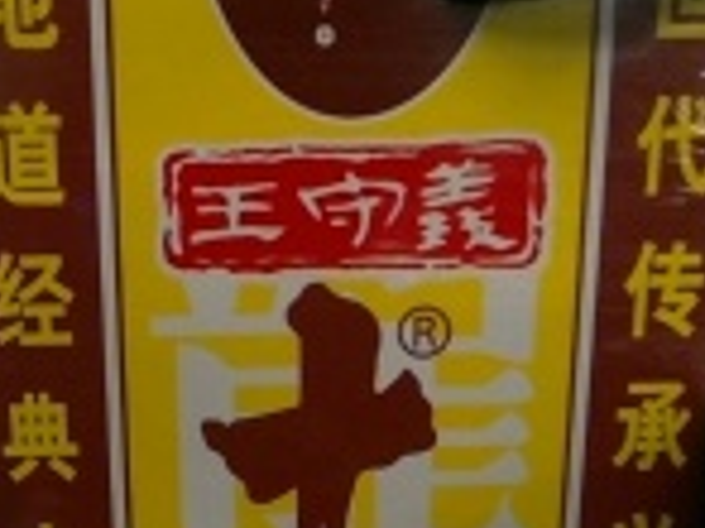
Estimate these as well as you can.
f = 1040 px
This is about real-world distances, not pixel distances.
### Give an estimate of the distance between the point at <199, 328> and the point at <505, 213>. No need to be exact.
1 inch.

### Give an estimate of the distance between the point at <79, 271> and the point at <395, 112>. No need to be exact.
1 inch.

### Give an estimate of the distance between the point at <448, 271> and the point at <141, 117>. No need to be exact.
1 inch.

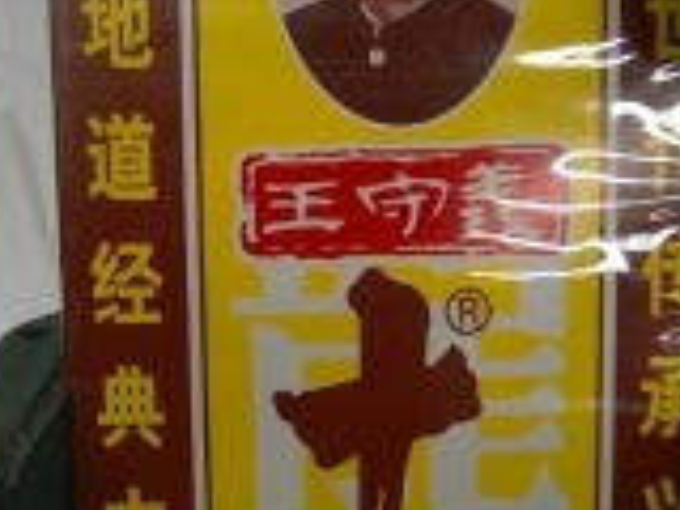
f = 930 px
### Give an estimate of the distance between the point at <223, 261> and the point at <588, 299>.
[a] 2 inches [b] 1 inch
b

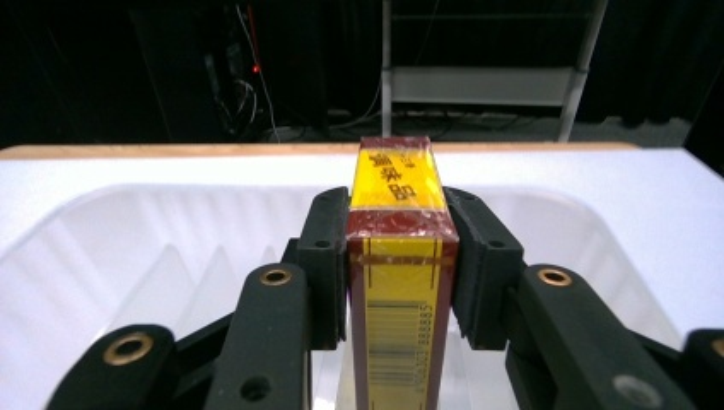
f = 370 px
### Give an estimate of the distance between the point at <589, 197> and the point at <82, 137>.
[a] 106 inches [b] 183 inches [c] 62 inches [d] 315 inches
c

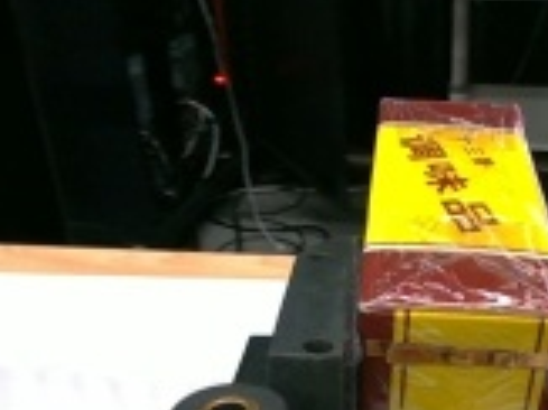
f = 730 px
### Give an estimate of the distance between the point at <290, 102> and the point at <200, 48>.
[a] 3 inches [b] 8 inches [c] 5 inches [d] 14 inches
d

